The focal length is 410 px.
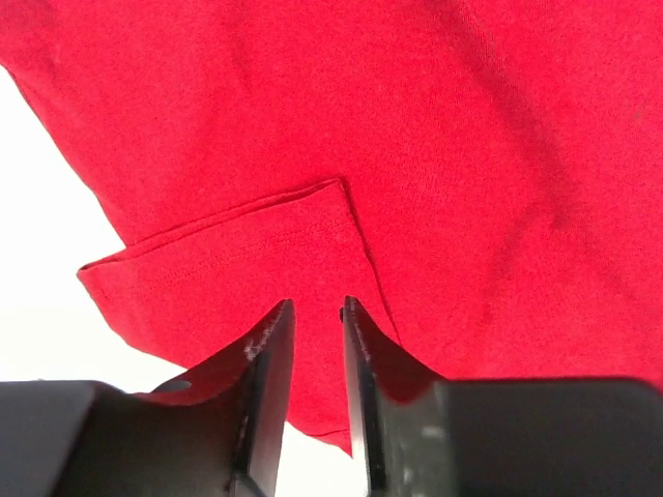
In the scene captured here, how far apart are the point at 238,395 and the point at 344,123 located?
0.13 meters

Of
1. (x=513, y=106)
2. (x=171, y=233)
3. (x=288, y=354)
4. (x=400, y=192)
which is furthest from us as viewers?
(x=171, y=233)

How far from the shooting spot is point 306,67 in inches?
6.57

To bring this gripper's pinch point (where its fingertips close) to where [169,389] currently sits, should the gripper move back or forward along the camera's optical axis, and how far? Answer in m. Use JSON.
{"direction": "back", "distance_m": 0.080}

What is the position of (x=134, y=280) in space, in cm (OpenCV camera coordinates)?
(-11.9, 1.7, 24.3)

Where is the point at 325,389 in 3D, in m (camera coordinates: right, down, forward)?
(-0.005, 0.089, 0.262)

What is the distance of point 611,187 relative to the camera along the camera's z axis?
6.57 inches

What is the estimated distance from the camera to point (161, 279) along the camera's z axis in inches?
9.43

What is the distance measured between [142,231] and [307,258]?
0.10 m

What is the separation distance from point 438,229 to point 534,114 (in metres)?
0.06

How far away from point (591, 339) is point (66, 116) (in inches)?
11.28

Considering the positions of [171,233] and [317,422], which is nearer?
[171,233]

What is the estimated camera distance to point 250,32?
0.16m

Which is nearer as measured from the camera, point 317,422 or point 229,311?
point 229,311

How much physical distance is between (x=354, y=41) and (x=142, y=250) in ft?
0.53

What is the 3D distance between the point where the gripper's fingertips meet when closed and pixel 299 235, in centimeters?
6.6

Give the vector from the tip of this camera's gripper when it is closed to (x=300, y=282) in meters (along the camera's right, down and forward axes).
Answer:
(-0.013, -0.002, 0.076)

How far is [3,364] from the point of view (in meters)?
0.35

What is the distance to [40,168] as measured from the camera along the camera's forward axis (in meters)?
0.23

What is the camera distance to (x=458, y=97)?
0.16 meters

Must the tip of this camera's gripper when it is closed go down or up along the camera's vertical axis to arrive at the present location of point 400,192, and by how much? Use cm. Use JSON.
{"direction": "up", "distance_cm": 4.6}

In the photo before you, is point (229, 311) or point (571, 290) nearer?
point (571, 290)

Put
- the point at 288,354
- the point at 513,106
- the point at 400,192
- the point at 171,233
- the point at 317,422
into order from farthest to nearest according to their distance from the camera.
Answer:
the point at 317,422 → the point at 171,233 → the point at 400,192 → the point at 513,106 → the point at 288,354

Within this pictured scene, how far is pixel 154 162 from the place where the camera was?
0.668 feet

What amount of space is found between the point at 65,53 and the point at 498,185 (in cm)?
20.2

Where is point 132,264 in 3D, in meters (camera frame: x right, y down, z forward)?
(-0.118, 0.008, 0.238)

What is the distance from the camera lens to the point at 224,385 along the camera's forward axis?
0.07m
